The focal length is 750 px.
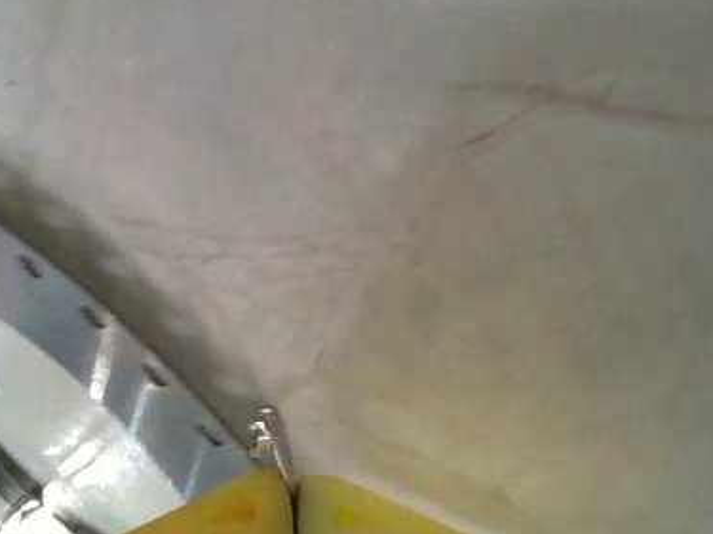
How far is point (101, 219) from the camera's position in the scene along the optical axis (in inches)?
3.76

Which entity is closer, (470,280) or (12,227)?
(470,280)

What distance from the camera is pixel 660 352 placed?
6.5 cm

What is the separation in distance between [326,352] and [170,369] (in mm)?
30

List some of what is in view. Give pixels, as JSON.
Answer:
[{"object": "keyring", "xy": [94, 346]}]

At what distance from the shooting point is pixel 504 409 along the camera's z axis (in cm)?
7.9

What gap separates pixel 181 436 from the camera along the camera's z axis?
116mm

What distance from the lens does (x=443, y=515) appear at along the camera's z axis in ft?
0.32

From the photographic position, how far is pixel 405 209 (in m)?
0.07

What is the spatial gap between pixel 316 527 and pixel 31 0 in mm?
63

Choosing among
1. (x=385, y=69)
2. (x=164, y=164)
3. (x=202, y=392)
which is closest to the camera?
(x=385, y=69)

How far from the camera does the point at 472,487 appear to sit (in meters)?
0.09

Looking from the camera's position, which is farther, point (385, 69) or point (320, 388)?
point (320, 388)

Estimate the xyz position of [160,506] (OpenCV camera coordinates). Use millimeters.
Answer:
(-38, 47, 145)

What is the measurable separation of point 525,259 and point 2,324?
0.10 metres

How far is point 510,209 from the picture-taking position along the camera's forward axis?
63 millimetres

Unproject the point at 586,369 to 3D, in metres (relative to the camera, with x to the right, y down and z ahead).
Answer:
(0.021, 0.009, 0.070)
